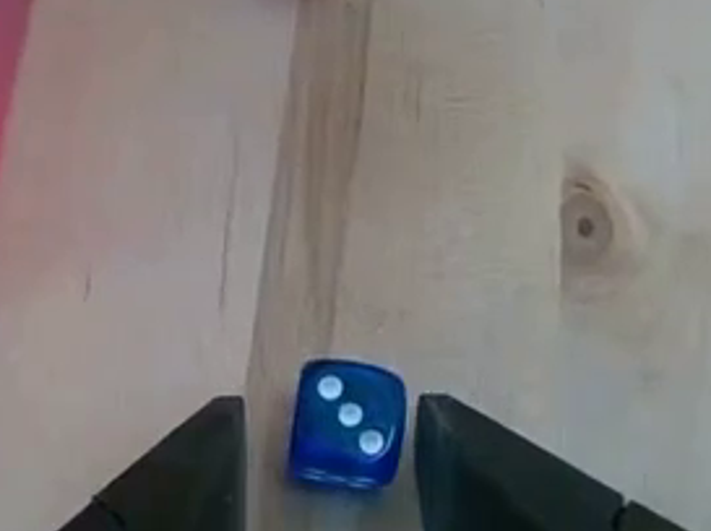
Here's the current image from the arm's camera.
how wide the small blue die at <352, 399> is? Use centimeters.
Roughly 1.3 cm.
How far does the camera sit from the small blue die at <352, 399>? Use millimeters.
Roughly 107 mm.
